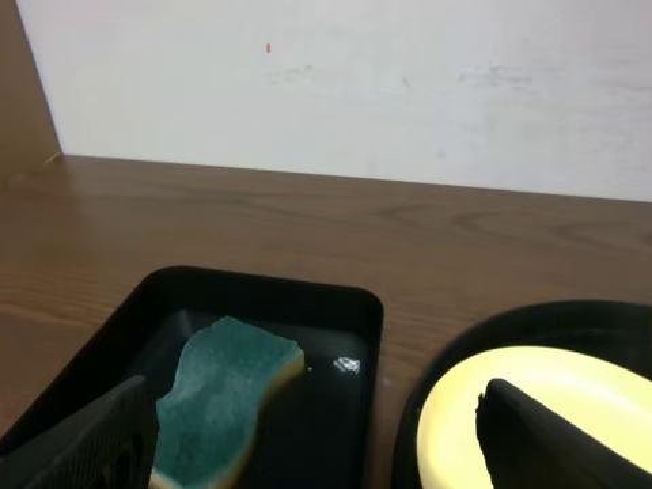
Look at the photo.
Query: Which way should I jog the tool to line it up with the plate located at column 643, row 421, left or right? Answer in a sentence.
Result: I'm going with right.
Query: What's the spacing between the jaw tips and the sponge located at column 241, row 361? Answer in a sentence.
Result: It measures 201 millimetres.
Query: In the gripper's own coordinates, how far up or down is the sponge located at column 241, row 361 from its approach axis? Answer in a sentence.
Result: It's 121 millimetres down in the gripper's frame.
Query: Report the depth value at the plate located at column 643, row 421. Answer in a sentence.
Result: The plate located at column 643, row 421 sits about 267 millimetres away.
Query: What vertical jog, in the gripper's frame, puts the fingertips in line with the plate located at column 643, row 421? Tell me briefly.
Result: Roughly 142 millimetres down.
